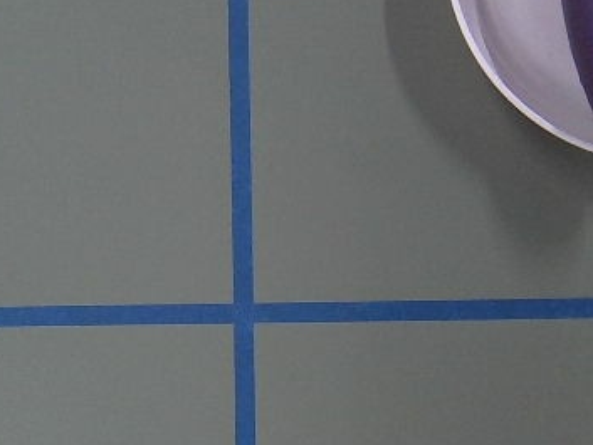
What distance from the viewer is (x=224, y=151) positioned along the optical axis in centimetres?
38.8

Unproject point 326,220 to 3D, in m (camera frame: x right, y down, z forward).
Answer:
(0.015, -0.001, 0.389)

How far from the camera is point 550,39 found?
39.8 centimetres

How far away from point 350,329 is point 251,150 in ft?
0.33

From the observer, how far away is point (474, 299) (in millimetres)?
392

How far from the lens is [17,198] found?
0.38 m

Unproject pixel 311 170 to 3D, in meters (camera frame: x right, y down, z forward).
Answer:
(0.007, -0.025, 0.390)

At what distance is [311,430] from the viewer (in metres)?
0.38

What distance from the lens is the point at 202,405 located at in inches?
14.95

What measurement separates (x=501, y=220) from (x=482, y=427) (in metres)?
0.10

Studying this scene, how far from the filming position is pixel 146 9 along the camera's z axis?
15.35 inches

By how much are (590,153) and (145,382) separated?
0.25 meters

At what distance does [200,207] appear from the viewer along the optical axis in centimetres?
38.6

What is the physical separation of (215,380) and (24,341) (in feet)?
0.32

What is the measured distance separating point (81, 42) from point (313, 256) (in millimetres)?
156

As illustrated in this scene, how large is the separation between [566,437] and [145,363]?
0.694 ft

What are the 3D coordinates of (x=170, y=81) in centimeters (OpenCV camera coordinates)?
(-6.2, -7.0, 38.8)

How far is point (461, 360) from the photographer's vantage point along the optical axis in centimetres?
39.0
